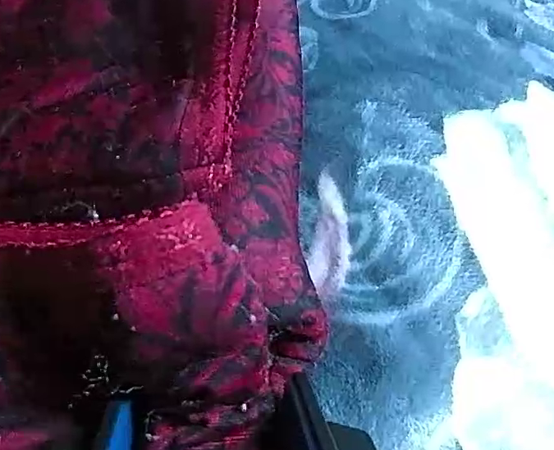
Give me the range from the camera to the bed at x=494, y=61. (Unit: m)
0.208 m

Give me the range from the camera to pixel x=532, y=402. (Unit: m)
0.142 m

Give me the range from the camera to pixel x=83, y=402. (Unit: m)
0.105 m

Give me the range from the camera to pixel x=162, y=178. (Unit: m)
0.127 m

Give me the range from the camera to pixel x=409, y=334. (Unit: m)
0.140 m

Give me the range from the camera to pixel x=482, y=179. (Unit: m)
0.169 m

